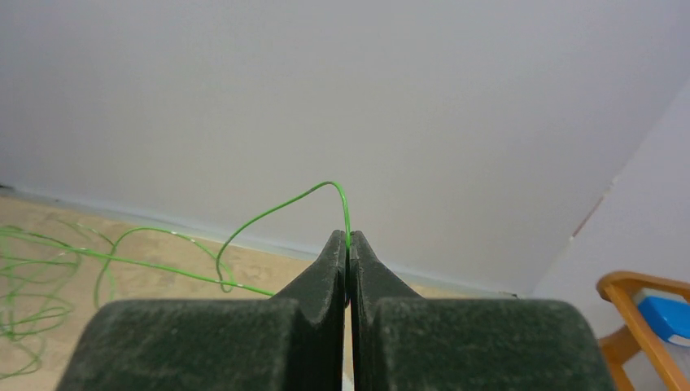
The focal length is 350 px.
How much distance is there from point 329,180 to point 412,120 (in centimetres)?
18.8

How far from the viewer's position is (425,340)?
32 mm

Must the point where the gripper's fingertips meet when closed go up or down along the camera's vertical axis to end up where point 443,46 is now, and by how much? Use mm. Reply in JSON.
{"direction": "up", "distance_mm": 238}

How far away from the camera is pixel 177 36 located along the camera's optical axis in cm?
53.8

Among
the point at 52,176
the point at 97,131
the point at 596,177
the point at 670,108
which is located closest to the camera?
the point at 670,108

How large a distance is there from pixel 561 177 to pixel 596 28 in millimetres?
237

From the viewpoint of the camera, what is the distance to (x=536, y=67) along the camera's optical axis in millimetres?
507

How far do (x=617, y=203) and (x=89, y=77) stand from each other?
90.8 centimetres

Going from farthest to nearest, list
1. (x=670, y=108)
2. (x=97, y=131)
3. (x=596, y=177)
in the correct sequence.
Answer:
(x=97, y=131) → (x=596, y=177) → (x=670, y=108)

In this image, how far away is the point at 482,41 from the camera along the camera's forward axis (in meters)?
0.50

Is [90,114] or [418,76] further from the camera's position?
[90,114]

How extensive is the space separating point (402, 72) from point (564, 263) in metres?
0.48

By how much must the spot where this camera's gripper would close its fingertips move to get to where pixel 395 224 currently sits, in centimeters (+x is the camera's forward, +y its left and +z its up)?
(55.0, -8.7, -3.0)

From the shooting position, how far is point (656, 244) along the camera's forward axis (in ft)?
1.59

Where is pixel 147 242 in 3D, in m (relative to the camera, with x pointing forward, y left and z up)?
(0.688, 0.400, -0.080)

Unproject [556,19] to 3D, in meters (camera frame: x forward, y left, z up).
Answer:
(0.468, -0.275, 0.244)

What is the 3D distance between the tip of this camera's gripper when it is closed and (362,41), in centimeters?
44.2

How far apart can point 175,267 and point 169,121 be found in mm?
266

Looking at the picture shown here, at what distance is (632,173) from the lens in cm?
55.6

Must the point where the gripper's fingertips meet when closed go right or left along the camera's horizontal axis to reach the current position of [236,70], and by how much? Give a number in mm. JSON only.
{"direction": "left", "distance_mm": 182}

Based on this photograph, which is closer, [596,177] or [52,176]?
[596,177]

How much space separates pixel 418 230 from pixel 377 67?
1.058ft

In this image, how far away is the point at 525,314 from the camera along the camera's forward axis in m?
0.03

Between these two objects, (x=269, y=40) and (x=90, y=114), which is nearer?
(x=269, y=40)

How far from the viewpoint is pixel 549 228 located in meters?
0.67

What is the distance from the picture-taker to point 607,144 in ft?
1.84

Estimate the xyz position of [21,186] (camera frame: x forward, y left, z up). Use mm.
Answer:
(747, 706, 32)
